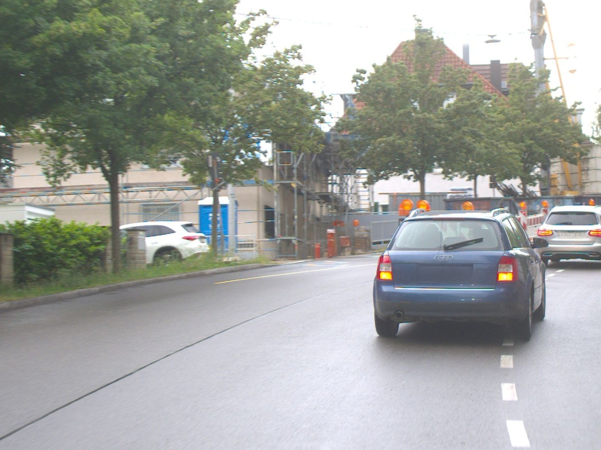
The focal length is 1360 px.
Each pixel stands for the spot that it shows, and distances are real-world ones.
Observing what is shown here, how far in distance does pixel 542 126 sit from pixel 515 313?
47.3 m

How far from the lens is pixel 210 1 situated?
97.4 ft

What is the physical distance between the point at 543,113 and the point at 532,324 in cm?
4939

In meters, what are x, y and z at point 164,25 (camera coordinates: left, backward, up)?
(2.72, -27.01, 3.95)

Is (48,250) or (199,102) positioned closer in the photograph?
(199,102)

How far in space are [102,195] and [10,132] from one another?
989 inches

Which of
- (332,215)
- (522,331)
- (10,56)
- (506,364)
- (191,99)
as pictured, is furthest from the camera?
(332,215)

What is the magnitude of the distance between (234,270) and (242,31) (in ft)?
21.6

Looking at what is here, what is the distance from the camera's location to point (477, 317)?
1390cm

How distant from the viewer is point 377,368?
509 inches

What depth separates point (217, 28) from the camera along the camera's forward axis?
28508mm

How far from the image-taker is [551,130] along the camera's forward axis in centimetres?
6096

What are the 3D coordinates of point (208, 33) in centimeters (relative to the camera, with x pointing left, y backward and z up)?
(192, -2845, 400)

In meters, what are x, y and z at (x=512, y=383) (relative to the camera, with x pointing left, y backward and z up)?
(-1.85, -11.89, -1.38)

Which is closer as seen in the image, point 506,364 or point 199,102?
point 506,364

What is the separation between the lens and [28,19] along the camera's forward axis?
20317 millimetres

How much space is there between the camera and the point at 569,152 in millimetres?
60859

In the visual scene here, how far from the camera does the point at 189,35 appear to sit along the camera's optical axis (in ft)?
90.7

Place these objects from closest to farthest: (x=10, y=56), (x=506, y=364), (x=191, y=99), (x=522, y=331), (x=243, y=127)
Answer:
(x=506, y=364) < (x=522, y=331) < (x=10, y=56) < (x=191, y=99) < (x=243, y=127)

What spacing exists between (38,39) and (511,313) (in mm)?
10978

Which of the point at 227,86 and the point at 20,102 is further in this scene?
the point at 227,86

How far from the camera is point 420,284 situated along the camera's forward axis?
14037 mm

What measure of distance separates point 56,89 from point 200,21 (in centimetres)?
902
